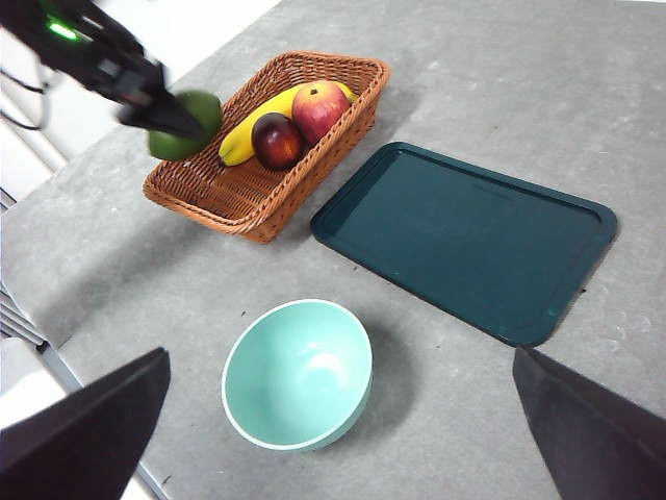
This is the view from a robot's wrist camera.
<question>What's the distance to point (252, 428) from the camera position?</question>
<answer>343 millimeters</answer>
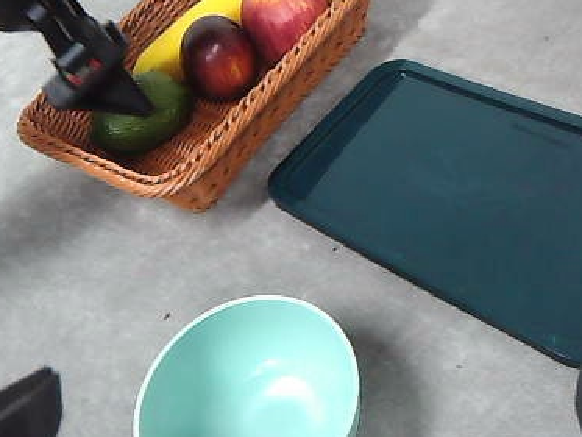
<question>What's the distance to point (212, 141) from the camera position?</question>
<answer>477 millimeters</answer>
